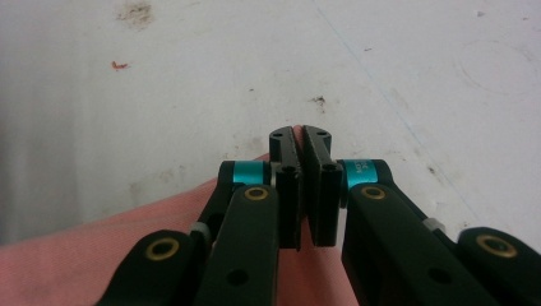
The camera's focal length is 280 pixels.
* **extra depth of the spot at pixel <223, 109> over the spot at pixel <401, 194>:** 91 millimeters
* **the cloth near <96, 254>-the spot at pixel <304, 40> closer to camera:** The cloth near <96, 254>
* **depth to the spot at pixel <111, 157>:** 156 millimeters
* **farther-by the spot at pixel <174, 72> vs the spot at pixel <361, 163>:** 98 millimeters
* **measured distance the cloth near <96, 254> to the spot at pixel <304, 40>:** 179 millimeters
* **estimated depth of the spot at pixel <160, 89>:** 178 millimeters
